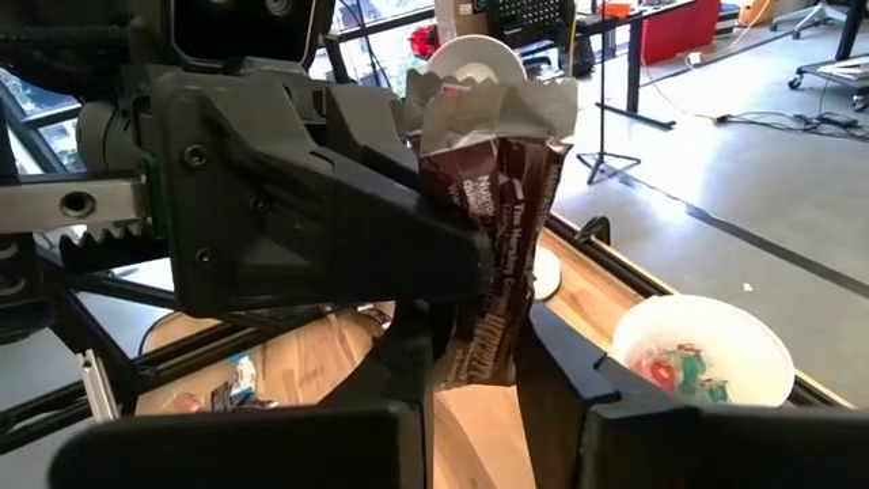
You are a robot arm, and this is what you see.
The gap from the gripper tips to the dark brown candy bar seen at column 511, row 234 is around 3.1 centimeters.
